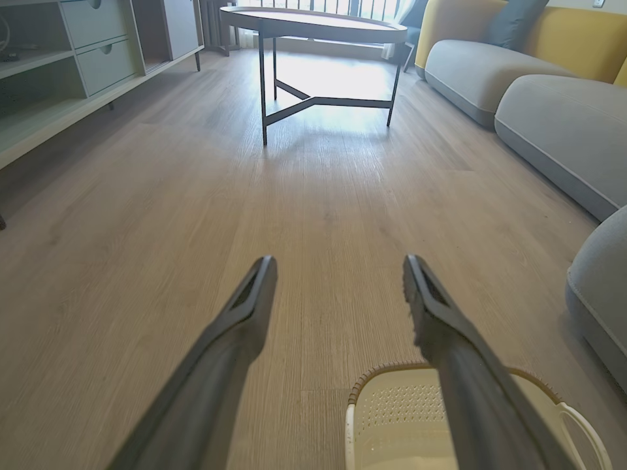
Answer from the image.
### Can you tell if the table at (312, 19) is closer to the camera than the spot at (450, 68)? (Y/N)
Y.

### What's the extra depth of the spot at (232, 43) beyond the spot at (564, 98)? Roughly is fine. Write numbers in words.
One hundred ninety-one centimetres.

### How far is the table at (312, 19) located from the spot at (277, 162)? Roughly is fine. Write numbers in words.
Fifty-seven centimetres.

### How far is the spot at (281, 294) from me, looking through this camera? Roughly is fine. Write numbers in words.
Seventy-four centimetres.

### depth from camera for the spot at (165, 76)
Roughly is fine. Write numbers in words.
Two hundred fifteen centimetres.

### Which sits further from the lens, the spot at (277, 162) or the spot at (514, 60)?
The spot at (514, 60).

